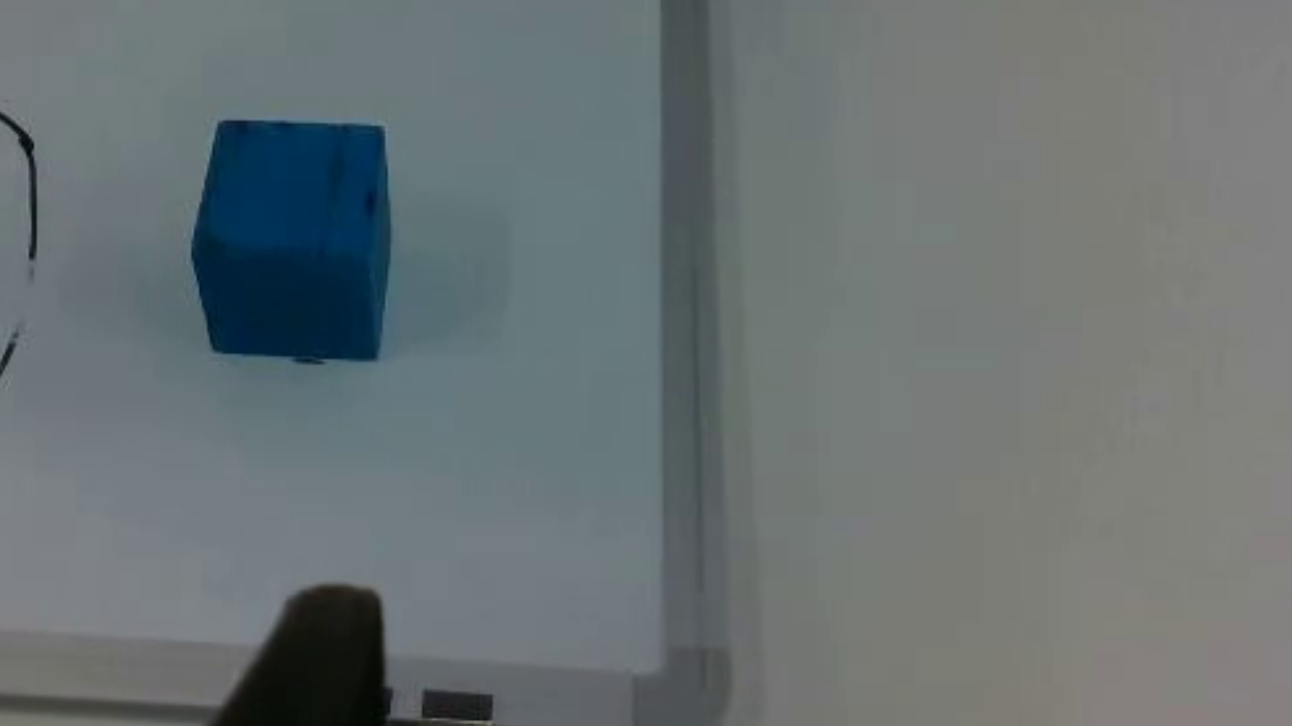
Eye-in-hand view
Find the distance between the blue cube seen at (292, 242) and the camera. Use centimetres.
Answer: About 43.5 centimetres.
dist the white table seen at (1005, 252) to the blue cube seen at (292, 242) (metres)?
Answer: About 0.228 metres apart.
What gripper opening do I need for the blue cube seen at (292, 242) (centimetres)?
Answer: 5.5 centimetres or so.
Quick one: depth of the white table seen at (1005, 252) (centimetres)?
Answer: 50.4 centimetres or so.
